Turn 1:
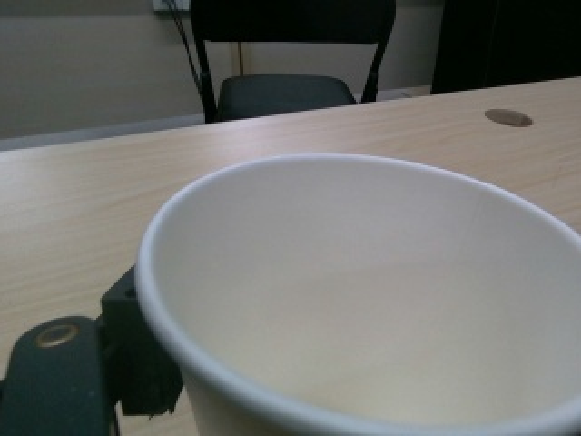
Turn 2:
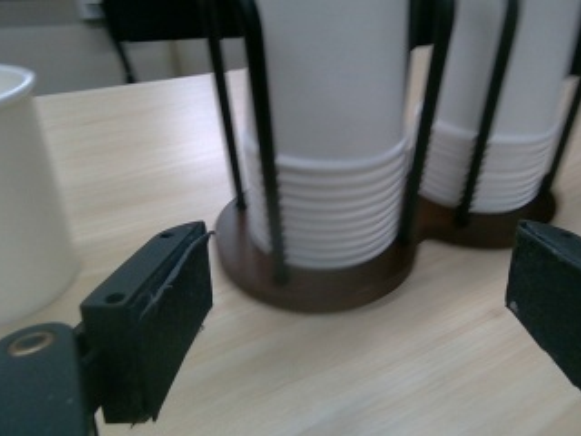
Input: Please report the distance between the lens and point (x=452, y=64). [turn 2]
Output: Roughly 0.2 m from the viewpoint.
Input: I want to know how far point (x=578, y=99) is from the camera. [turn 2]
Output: Around 0.2 m.
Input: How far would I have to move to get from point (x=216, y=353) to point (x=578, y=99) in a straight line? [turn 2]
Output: 0.2 m or so.
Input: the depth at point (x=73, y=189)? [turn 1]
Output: It's 0.3 m away.
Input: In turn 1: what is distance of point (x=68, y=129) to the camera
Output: 1.3 m.
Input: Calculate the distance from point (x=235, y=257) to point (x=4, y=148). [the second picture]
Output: It comes to 0.1 m.
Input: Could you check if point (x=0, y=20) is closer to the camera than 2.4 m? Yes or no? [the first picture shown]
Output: yes
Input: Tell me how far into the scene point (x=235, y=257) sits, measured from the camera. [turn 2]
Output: That's 0.2 m.
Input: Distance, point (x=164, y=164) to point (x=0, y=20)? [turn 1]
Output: Approximately 1.1 m.
